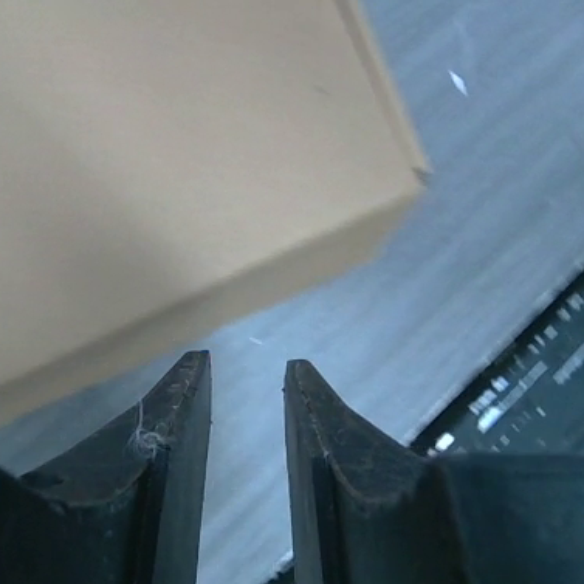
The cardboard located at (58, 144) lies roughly 0.07 metres from the fingertips.
